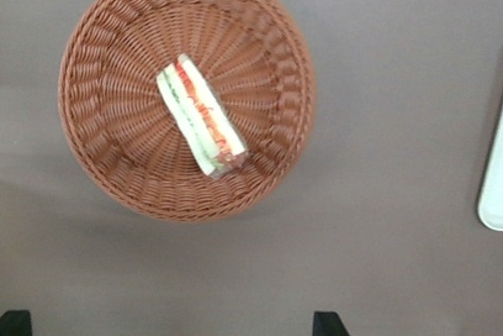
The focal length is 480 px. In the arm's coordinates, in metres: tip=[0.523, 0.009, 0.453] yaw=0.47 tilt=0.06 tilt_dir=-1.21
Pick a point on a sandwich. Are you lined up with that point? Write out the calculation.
Sandwich: at (199, 116)
Spot straight below the gripper: (200, 141)
Error right in the image ≈ -0.001 m
Error up in the image ≈ 0.025 m
Image right, in the arm's axes = (cos(yaw), sin(yaw)) = (cos(0.47), sin(0.47)) = (0.892, 0.453)
Image up, in the arm's axes = (-sin(yaw), cos(yaw)) = (-0.453, 0.892)
Move = error right × image right + error up × image up = -0.001 × (0.892, 0.453) + 0.025 × (-0.453, 0.892) = (-0.012, 0.022) m
Goal = tip + move = (0.523, 0.009) + (-0.012, 0.022) = (0.511, 0.031) m
Length of the move = √((-0.012)² + 0.022²) = 0.025 m
Lined up (within 0.02 m)? 0.025 ≥ 0.02, so no
